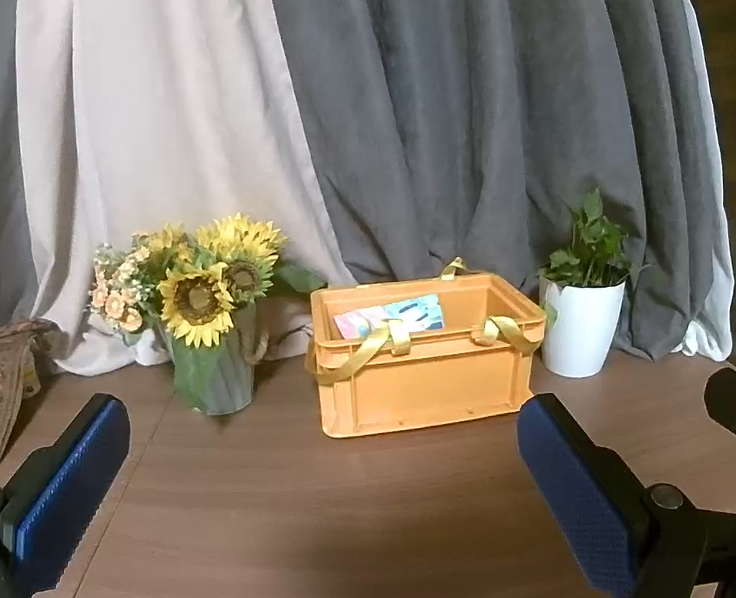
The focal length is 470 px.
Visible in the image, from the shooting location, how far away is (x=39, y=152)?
60.3cm

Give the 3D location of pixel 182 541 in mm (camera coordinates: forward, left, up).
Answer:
(422, 186, -258)

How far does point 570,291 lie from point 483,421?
21.8cm

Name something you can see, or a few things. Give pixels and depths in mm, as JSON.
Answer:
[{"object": "orange plastic crate", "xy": [422, 363], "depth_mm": 573}, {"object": "brown table", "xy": [329, 546], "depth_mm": 427}, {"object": "green plant", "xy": [583, 309], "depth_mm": 635}]

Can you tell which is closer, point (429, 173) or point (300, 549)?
point (300, 549)

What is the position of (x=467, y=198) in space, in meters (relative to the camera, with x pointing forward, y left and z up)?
(0.744, -0.163, 0.160)

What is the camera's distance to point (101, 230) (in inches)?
26.25

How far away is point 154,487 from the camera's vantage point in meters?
0.497

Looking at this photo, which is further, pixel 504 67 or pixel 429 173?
pixel 429 173

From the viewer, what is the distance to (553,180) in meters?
0.738

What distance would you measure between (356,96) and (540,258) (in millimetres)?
439

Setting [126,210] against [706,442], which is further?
[126,210]

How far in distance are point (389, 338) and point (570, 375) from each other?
1.123 ft

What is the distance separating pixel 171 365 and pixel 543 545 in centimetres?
65.6

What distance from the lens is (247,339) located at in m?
0.614

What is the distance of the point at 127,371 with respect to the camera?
764mm

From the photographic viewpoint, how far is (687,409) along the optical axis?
570 millimetres

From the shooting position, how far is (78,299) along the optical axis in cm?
73.5
